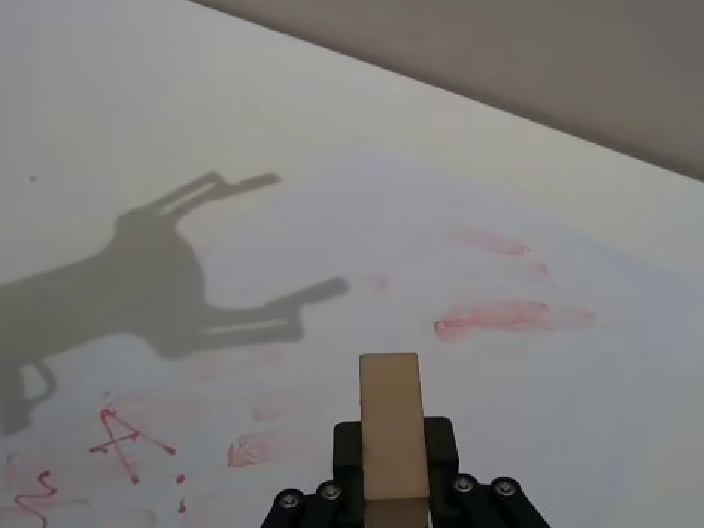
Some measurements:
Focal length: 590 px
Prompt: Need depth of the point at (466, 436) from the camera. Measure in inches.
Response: Roughly 8.6 in from the viewpoint.

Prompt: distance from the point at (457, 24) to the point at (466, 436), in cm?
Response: 26.0 cm

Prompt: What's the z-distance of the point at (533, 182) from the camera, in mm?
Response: 324 mm.

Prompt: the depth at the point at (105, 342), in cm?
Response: Its depth is about 25.5 cm.

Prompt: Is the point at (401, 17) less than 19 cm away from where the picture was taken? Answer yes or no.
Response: no

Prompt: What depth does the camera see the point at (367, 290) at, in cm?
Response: Roughly 27.3 cm from the viewpoint.

